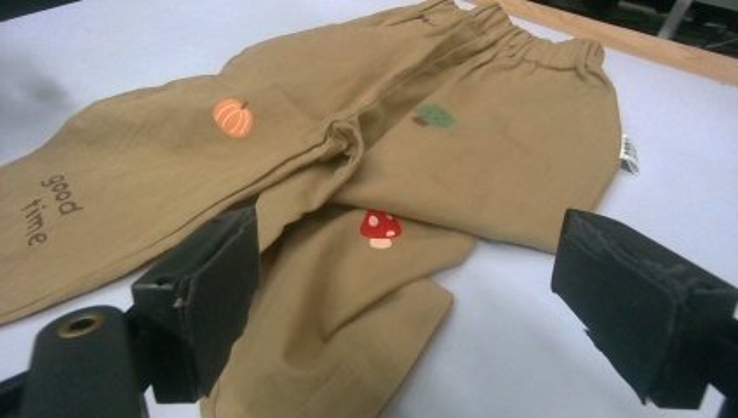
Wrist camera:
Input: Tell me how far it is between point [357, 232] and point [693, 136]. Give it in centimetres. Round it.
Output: 24 cm
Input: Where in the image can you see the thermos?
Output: No thermos in view, so I can't say.
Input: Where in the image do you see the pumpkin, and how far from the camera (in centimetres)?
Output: [232, 119], 27 cm
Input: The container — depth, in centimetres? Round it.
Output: The camera can't see the container from here.
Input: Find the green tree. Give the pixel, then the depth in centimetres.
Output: [432, 115], 27 cm
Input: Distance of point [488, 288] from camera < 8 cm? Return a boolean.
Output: false
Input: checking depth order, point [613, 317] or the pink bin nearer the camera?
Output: I can't see the pink bin here.
